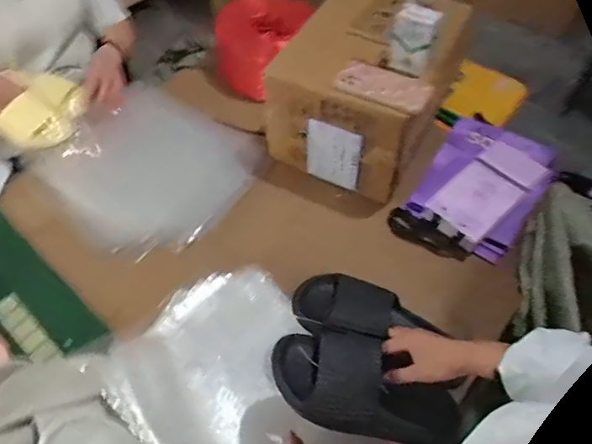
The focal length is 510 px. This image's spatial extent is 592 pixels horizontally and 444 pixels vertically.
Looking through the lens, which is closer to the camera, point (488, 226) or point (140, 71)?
point (488, 226)

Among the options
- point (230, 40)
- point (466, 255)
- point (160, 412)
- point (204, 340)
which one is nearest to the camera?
point (160, 412)

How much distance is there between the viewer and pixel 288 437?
0.705 m

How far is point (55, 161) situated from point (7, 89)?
0.211 meters

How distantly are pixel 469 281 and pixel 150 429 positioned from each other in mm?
593

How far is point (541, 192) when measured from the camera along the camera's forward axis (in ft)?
3.211

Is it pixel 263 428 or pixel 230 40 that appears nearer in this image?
pixel 263 428

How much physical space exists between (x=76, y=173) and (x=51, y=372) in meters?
0.400

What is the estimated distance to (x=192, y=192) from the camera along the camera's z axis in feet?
3.145

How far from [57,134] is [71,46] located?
31.8cm

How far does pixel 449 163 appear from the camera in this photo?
41.67 inches

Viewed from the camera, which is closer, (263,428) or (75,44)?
(263,428)

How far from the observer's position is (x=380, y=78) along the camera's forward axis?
869mm

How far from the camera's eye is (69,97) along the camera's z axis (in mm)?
1050

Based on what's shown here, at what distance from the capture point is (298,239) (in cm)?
99.6

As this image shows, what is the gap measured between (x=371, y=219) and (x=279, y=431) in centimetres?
43.1

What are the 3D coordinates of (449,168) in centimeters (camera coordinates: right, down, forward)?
(31.9, -11.1, 105.4)

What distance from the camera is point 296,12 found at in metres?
1.256

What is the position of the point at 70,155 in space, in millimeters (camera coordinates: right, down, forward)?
(-436, -129, 978)

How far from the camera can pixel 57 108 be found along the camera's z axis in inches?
40.84

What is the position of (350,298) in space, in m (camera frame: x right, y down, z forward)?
(0.077, 0.109, 0.723)

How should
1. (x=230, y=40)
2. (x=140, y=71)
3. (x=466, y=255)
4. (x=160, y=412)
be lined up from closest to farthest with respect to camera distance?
1. (x=160, y=412)
2. (x=466, y=255)
3. (x=230, y=40)
4. (x=140, y=71)

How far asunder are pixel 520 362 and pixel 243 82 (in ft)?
2.912
